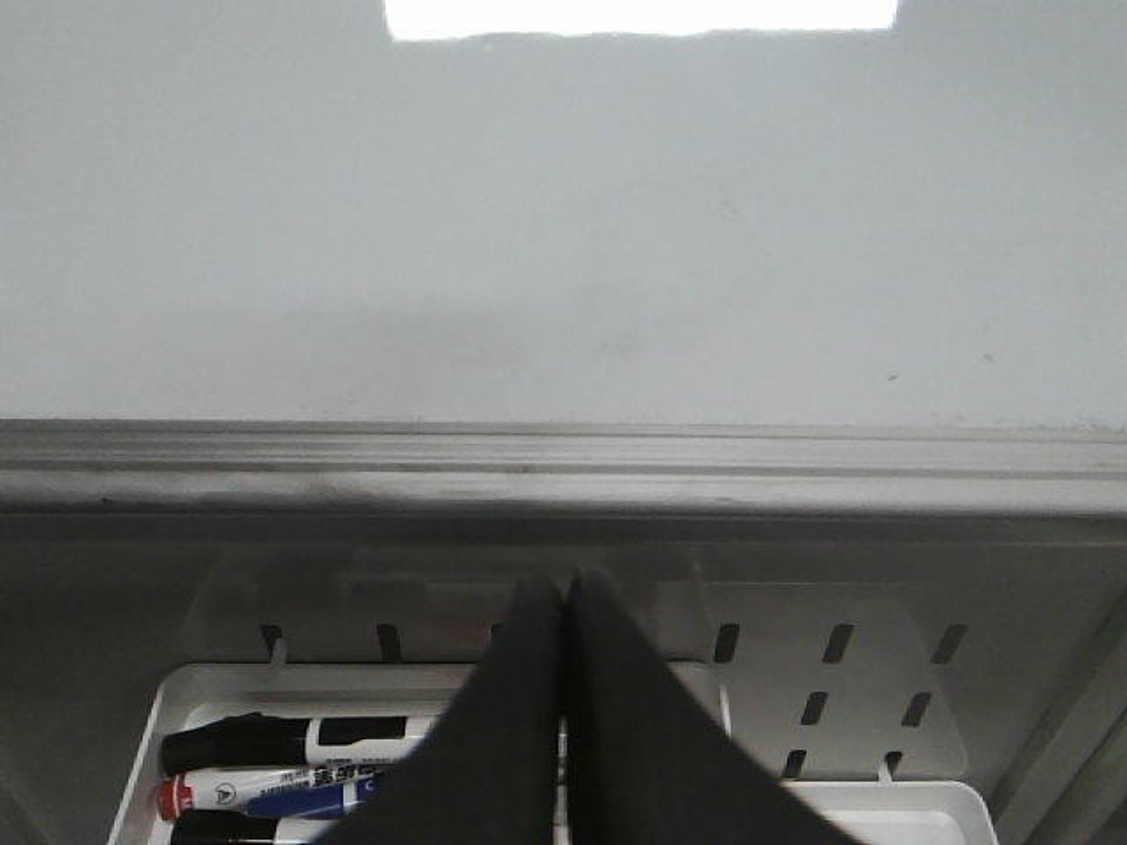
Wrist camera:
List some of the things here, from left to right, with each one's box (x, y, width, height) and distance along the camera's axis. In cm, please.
1. white tray: [107, 662, 620, 183], 31.5 cm
2. white tray: [789, 782, 208, 63], 37.0 cm

